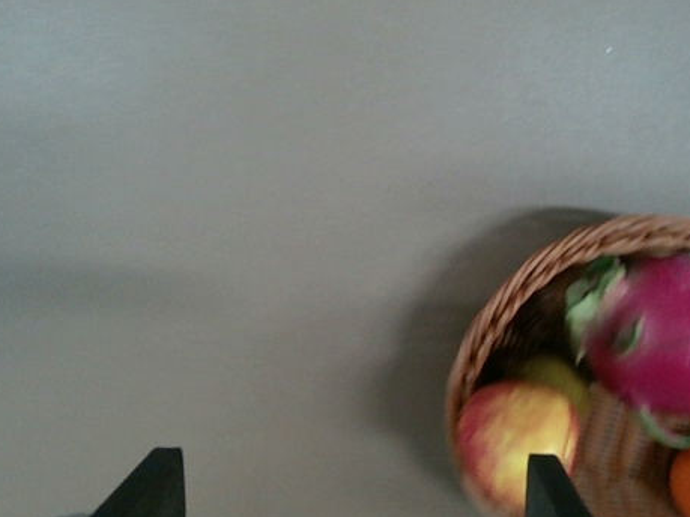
Query: Estimate the real-world distance between pixel (142, 78) and pixel (683, 280). (Unit: meters) Format: JSON
Result: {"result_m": 0.344}
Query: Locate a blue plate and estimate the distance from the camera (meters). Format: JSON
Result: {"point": null, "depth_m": null}
Query: Locate the basket and estimate the distance from the camera (meters). Format: JSON
Result: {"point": [499, 314], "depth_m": 0.345}
Query: I'd like to know the distance between pixel (190, 444) and pixel (531, 355). (Unit: meters) Format: JSON
Result: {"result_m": 0.251}
